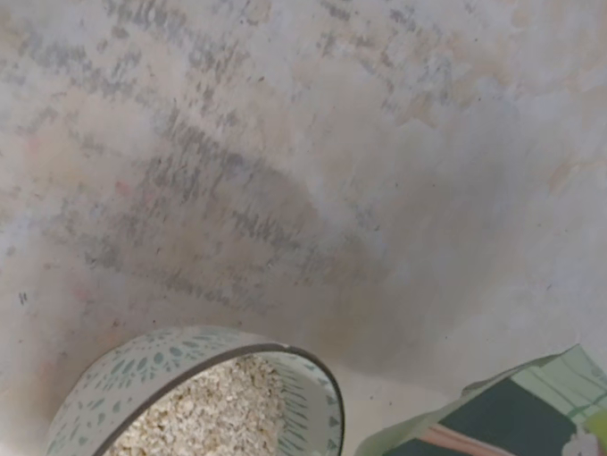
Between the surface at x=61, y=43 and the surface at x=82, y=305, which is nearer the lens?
the surface at x=61, y=43
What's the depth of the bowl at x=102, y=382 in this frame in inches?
6.7 inches
